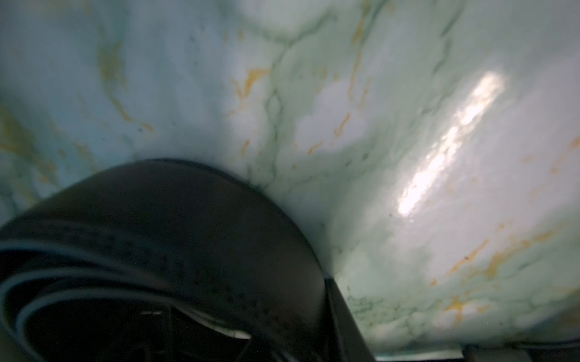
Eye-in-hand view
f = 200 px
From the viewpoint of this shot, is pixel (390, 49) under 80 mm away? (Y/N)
Y
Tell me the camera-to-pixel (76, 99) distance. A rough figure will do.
68 mm
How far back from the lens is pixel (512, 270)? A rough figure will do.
75 mm
